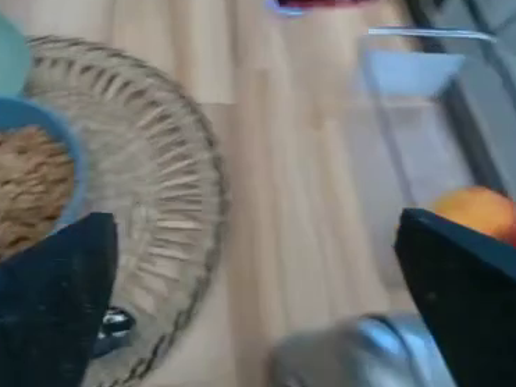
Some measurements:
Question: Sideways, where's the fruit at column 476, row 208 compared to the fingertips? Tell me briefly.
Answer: Something like 21 centimetres to the right.

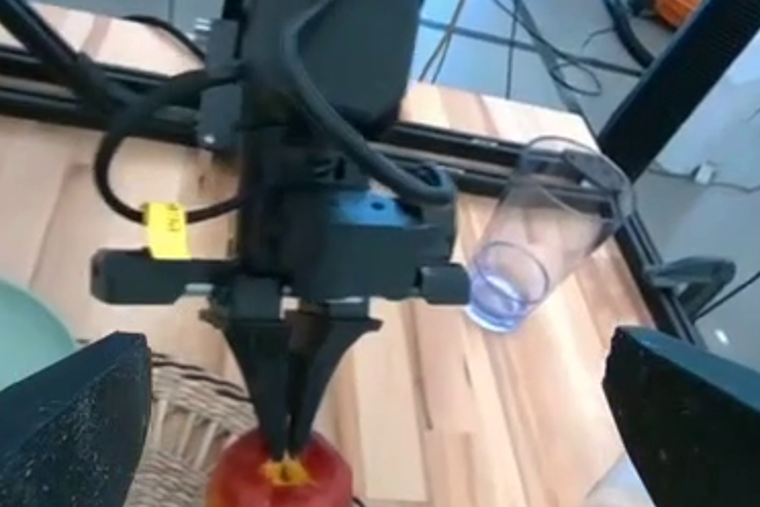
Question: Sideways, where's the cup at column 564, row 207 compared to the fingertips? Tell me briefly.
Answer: Something like 15 centimetres to the right.

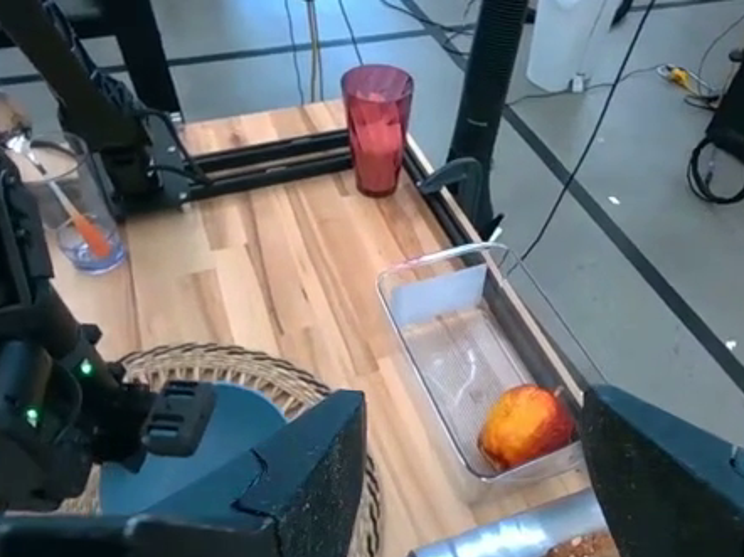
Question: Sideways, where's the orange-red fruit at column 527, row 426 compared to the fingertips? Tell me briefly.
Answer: Something like 8 centimetres to the right.

